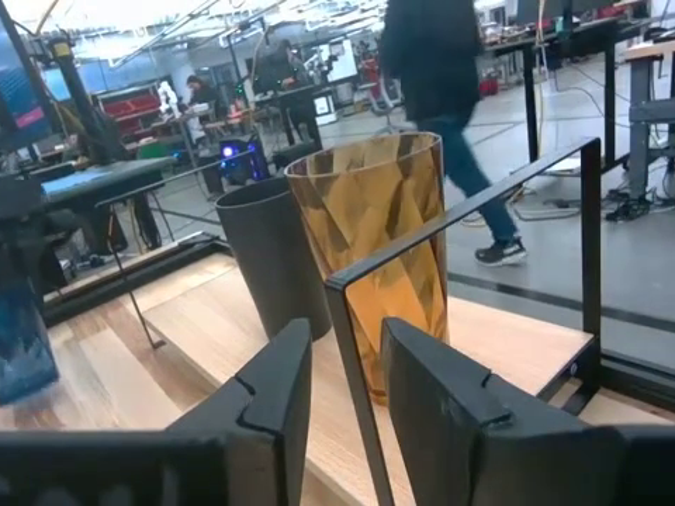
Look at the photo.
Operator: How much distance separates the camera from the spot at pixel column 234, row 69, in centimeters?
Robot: Approx. 457.8 centimeters.
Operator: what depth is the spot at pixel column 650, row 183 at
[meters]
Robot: Approx. 2.910 meters.
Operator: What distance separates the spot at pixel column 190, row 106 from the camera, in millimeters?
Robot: Approx. 4507 millimeters.
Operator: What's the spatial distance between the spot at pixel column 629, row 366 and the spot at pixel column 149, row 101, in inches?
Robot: Approx. 187.0 inches.
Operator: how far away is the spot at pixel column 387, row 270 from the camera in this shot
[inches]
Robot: Approx. 9.9 inches.
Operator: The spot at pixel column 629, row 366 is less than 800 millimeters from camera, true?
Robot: Yes.
